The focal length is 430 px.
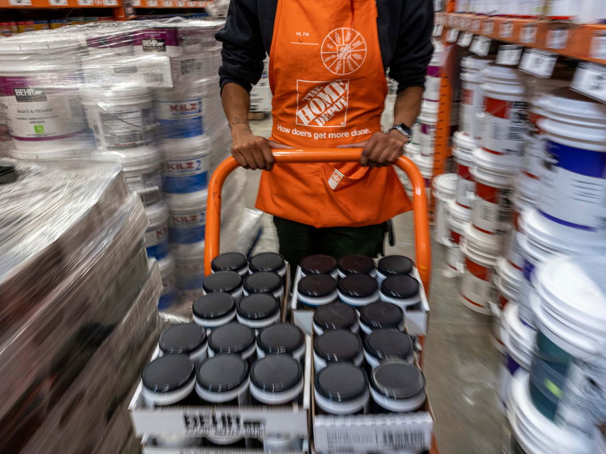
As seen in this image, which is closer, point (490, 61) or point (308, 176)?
point (308, 176)

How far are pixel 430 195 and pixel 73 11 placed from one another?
9.92ft

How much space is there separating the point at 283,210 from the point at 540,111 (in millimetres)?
794

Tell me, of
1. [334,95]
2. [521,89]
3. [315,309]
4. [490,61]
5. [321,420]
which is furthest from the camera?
[490,61]

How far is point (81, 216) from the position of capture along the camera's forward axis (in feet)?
2.67

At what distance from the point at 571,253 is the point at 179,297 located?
5.58 feet

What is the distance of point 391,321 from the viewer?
0.82m

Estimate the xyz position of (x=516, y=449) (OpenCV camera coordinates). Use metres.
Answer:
(0.46, 0.48, 0.93)

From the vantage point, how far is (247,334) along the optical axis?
78cm

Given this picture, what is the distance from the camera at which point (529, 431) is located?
82 cm

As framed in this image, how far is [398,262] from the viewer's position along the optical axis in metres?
1.01

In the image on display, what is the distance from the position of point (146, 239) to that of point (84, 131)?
0.50 m

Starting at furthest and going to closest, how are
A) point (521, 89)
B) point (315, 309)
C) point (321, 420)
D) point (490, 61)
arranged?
point (490, 61) → point (521, 89) → point (315, 309) → point (321, 420)

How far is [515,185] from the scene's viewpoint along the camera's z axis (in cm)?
153

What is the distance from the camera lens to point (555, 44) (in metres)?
0.96

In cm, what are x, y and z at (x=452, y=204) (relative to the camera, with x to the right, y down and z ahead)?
(82, -13, 238)

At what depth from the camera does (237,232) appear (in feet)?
8.01

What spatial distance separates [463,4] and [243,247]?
1.66 m

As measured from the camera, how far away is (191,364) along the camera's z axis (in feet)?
2.35

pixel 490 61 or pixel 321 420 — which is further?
pixel 490 61

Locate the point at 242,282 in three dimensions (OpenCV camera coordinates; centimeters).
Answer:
(-13, 13, 97)

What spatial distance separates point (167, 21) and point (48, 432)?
2056mm

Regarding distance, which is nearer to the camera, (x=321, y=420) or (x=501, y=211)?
(x=321, y=420)
